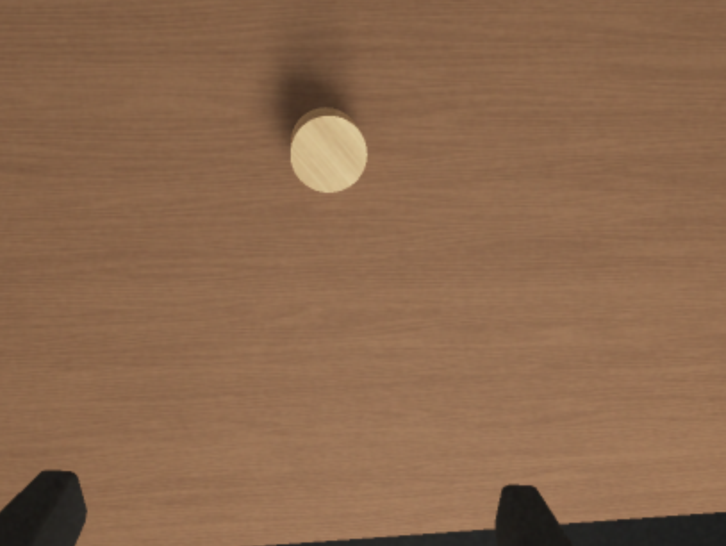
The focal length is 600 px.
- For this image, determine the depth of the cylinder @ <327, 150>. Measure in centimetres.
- 28.6cm.
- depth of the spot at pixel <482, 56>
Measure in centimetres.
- 30.5cm.
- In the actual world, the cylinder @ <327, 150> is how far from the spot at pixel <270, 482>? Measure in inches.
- 8.9in.
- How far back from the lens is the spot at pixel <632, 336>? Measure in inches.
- 14.9in.
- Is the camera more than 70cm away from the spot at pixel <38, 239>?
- No.
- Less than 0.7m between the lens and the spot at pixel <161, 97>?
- Yes.
